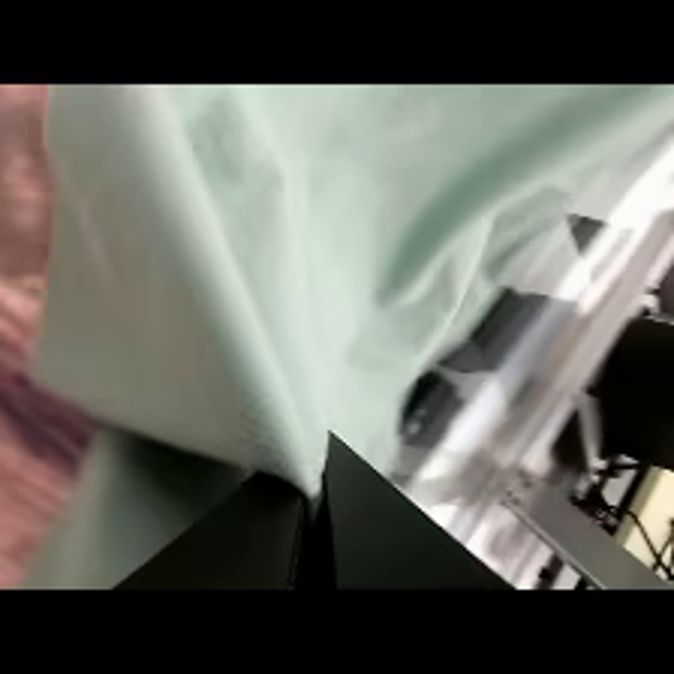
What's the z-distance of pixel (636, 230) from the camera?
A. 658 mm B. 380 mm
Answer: A
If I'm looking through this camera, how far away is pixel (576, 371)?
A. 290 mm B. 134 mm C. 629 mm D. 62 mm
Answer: C
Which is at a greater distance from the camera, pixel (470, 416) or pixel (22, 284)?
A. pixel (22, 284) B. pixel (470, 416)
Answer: B
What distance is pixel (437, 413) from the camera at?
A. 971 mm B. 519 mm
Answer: B
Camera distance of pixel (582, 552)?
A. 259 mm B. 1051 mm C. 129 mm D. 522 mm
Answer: D
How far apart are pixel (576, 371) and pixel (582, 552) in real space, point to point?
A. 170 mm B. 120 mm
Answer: A
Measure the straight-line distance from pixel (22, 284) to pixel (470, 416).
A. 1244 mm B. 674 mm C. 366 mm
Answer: C
